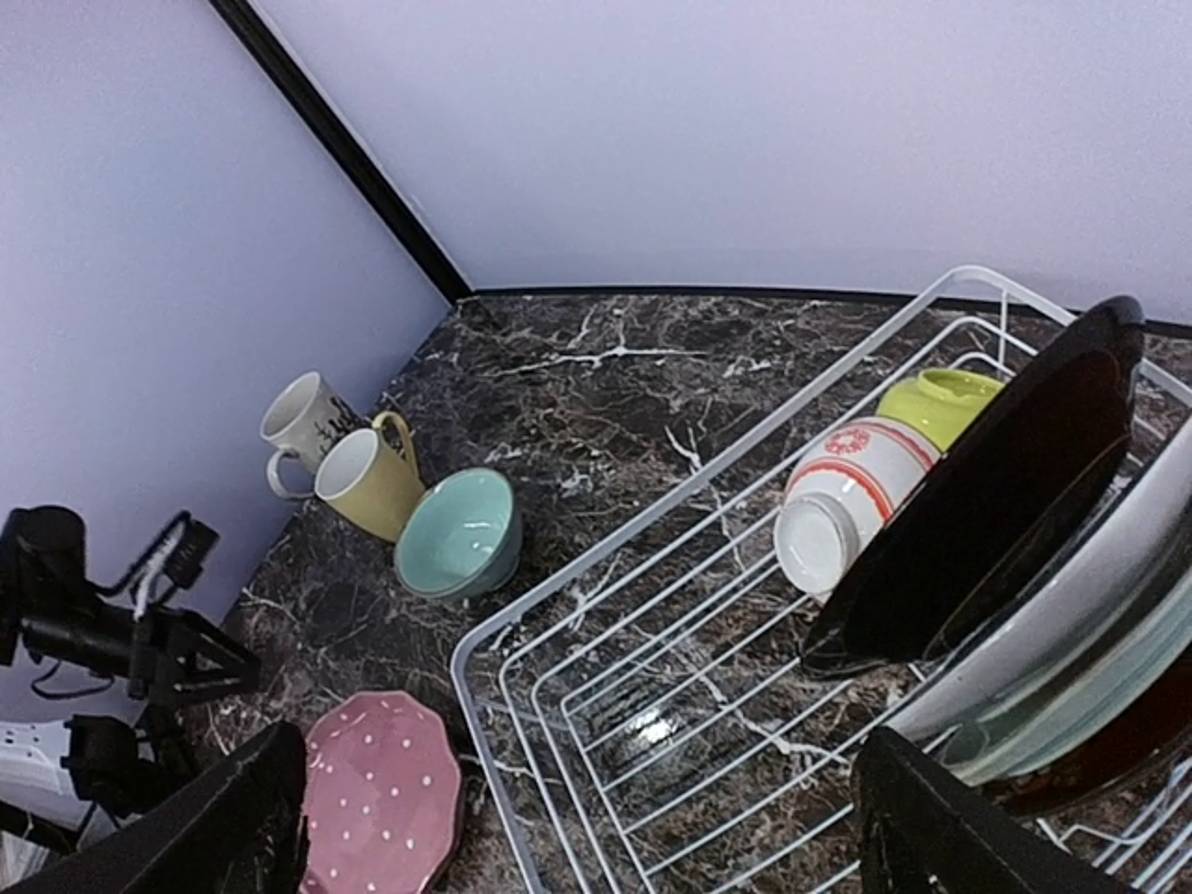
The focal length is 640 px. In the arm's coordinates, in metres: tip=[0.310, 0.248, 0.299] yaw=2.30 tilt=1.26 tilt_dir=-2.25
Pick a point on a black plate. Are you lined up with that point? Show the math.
Black plate: pixel (986, 503)
Spot straight below the gripper: (824, 872)
Offset right in the picture ~ 0.099 m
Offset up in the picture ~ 0.081 m
Picture right, in the arm's axes = (cos(yaw), sin(yaw)) = (cos(2.30), sin(2.30)) = (-0.666, 0.746)
Picture up, in the arm's axes = (-sin(yaw), cos(yaw)) = (-0.746, -0.666)
Move = offset right * picture right + offset up * picture up = 0.099 * (-0.666, 0.746) + 0.081 * (-0.746, -0.666) = (-0.126, 0.020) m
New position = tip + move = (0.310, 0.248) + (-0.126, 0.020) = (0.184, 0.268) m
Length of the move = sqrt((-0.126)**2 + 0.020**2) = 0.128 m
Lined up (within 0.02 m)? 0.128 >= 0.02, so no
